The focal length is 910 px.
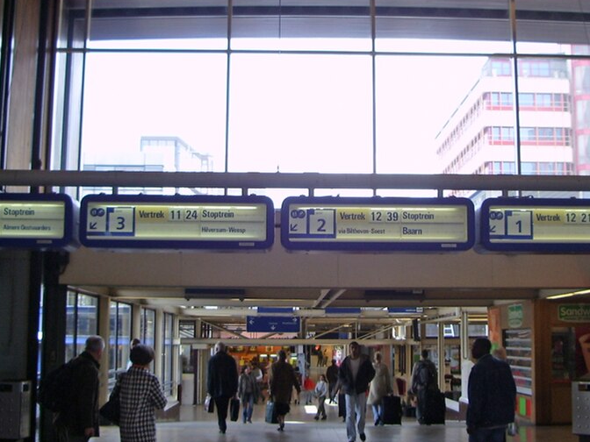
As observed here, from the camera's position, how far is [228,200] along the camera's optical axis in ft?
29.9

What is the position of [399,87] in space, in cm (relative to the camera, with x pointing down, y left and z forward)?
(-225, -176, 1515)

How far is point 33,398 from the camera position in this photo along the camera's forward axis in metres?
13.2

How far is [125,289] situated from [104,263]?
10.8 feet

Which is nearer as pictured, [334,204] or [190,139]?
[334,204]

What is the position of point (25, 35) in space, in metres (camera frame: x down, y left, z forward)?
(-2.80, 4.07, 13.60)

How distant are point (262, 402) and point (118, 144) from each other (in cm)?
1791

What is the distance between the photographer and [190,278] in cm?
1433

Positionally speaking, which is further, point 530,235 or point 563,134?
point 563,134

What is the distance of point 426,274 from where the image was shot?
564 inches

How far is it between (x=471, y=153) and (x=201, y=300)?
693 cm

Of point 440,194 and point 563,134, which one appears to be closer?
point 440,194

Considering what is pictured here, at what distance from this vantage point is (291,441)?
14.2m

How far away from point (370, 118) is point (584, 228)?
636cm

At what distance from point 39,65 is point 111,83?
49.9 inches

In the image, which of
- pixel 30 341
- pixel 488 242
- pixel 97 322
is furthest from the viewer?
pixel 97 322

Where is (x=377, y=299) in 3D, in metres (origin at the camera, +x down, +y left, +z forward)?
(1.59, -1.66, 18.45)

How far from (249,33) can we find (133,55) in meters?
2.00

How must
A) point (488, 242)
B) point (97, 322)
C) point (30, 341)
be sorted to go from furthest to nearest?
point (97, 322) > point (30, 341) > point (488, 242)

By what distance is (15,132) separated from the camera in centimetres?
1326

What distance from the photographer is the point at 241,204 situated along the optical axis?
30.0 ft

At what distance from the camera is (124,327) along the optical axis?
2102 centimetres

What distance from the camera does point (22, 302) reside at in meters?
13.5
